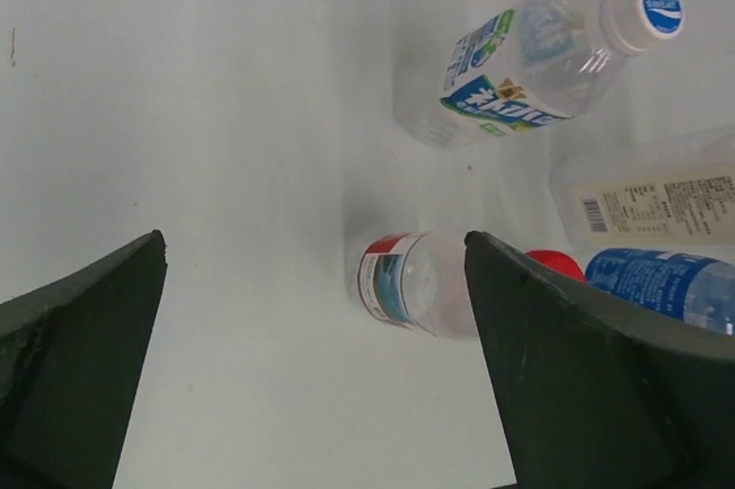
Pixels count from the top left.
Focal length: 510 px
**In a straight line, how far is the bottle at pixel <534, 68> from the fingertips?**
Measured at the fingertips, my distance to the bottle at pixel <534, 68> is 18 cm.

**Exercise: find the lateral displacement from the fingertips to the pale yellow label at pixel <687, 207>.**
The lateral shift required before the jaws line up with the pale yellow label at pixel <687, 207> is 25 cm right.

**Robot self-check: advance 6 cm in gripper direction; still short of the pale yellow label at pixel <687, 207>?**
yes

